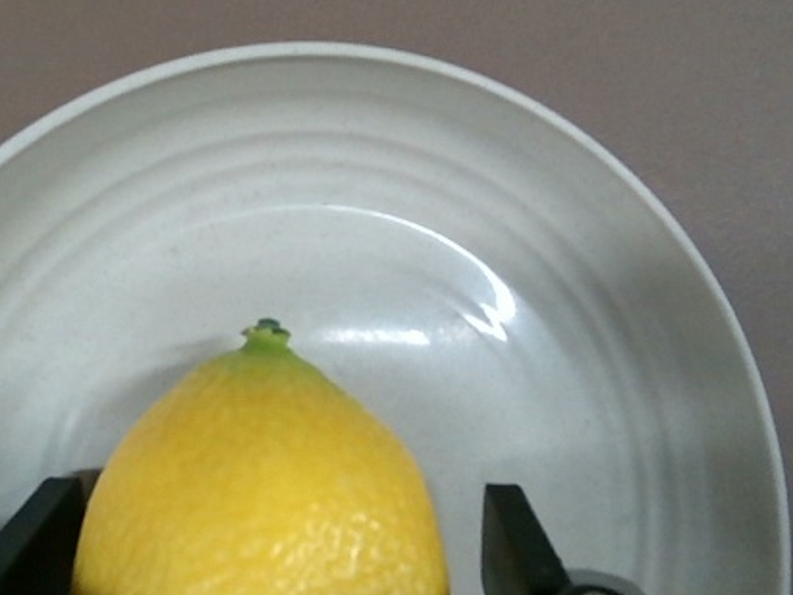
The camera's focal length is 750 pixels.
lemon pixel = (x=257, y=545)
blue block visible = 0
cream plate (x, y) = (x=286, y=157)
